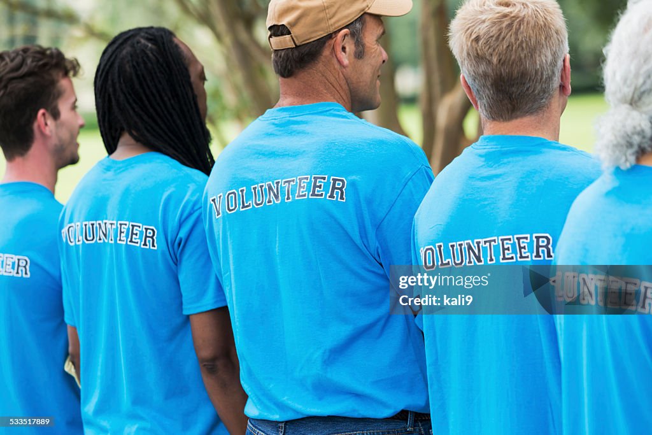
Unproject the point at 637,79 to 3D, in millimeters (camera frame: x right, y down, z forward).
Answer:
(626, -278, 3051)

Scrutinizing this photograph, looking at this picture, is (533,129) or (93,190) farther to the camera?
(93,190)

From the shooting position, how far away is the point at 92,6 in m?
17.6

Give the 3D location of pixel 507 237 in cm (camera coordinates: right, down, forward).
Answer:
(43, 5, 355)

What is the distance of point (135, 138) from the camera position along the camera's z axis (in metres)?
5.19

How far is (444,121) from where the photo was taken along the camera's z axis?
11.7 meters

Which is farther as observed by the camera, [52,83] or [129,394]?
[52,83]

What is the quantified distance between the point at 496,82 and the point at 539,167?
26 centimetres

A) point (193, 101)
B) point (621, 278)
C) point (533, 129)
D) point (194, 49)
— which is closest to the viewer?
point (621, 278)

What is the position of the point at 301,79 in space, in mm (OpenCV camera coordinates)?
(-72, -405, 4457)

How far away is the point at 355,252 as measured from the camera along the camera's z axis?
4.09 metres

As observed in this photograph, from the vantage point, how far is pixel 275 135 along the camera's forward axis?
4352 millimetres

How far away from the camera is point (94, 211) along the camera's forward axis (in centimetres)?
501

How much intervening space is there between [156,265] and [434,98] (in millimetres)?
8618

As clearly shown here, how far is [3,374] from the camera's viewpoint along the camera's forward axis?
18.2 ft

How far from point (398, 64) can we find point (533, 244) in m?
76.6

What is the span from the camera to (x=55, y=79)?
6023 millimetres

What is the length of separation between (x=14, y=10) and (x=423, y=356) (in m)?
9.69

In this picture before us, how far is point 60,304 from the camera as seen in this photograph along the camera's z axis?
5.68 meters

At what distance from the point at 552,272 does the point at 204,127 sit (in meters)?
2.39

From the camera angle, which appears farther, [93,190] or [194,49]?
[194,49]

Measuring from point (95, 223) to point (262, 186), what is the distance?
0.96 m

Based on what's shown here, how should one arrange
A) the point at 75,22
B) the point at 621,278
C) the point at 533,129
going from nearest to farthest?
the point at 621,278 < the point at 533,129 < the point at 75,22
